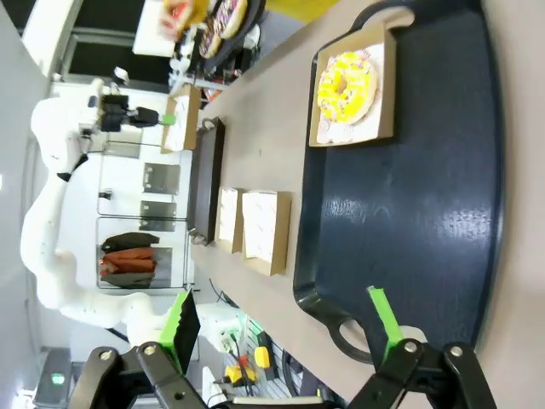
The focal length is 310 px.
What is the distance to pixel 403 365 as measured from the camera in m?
0.084

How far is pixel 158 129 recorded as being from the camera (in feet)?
13.259

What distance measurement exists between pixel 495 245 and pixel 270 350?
2.463 ft

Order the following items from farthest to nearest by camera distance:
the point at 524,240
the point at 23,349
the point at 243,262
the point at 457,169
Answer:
the point at 23,349
the point at 243,262
the point at 457,169
the point at 524,240

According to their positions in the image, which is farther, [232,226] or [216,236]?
[216,236]

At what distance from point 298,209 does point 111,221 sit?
12.883ft

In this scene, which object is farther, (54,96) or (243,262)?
(54,96)

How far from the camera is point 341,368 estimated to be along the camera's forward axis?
0.380 metres

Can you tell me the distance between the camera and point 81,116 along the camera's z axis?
1.791 feet

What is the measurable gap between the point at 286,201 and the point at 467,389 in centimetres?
46.1

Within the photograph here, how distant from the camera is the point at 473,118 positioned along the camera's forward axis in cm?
23.5

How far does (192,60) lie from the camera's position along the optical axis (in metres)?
2.743

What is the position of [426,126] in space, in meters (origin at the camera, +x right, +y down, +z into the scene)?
(0.157, -0.089, 0.284)

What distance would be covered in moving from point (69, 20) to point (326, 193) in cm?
460.5

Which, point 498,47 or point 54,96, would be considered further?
point 54,96

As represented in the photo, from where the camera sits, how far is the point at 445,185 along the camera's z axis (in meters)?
0.264

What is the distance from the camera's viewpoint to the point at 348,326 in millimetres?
362

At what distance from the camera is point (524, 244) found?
191mm

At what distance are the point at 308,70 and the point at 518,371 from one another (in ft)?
1.707

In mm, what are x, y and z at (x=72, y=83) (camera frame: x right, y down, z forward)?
(-2728, -1760, 3311)

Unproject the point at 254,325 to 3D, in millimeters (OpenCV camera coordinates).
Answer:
(-62, 362, 944)

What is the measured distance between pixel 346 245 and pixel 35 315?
4.463 m

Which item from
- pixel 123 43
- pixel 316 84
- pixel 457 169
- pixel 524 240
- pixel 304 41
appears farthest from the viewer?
pixel 123 43
